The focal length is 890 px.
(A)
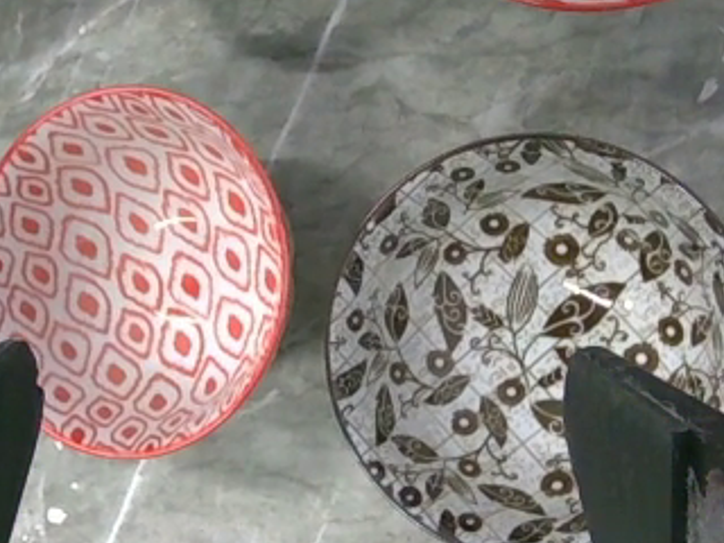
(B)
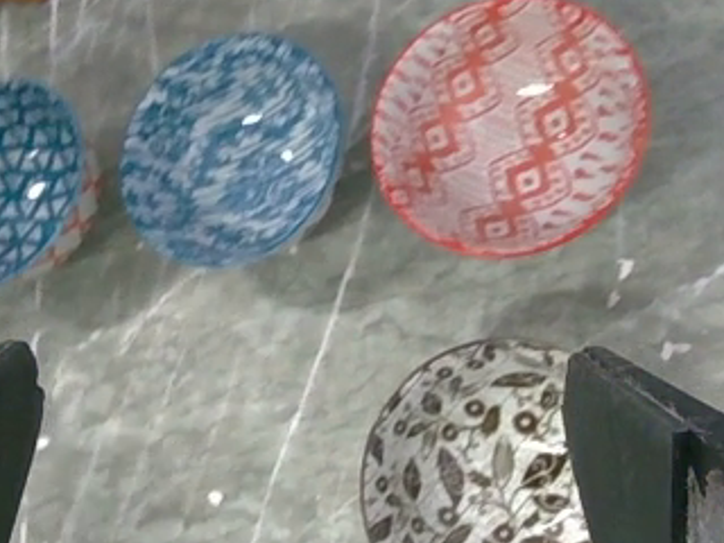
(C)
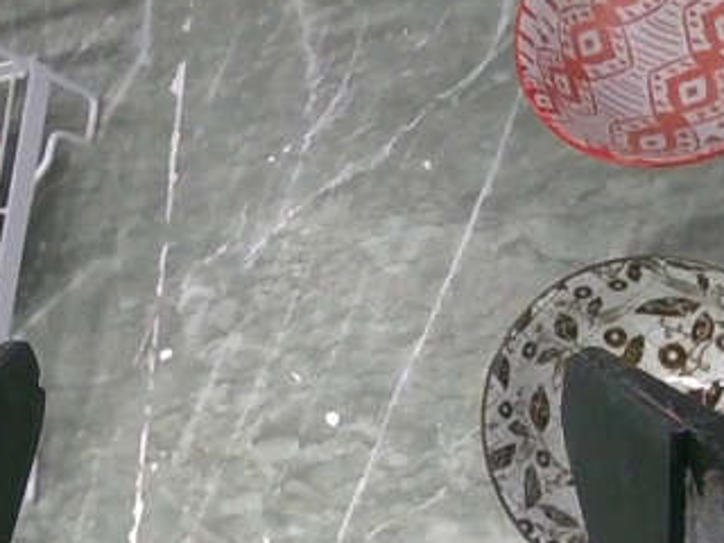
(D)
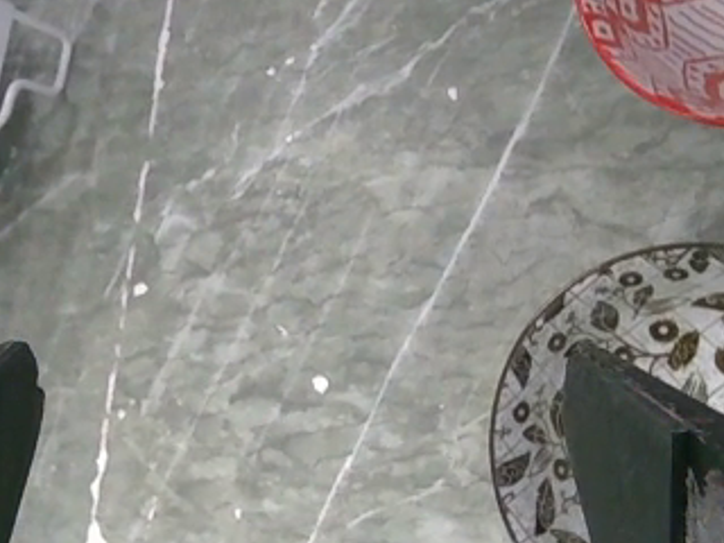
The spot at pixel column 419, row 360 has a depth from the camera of three hundred fifty-two millimetres.
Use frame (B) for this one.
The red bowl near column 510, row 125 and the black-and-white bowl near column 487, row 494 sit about one hundred seventy-one millimetres from each other.
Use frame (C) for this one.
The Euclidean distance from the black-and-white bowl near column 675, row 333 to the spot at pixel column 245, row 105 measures two hundred sixty-seven millimetres.
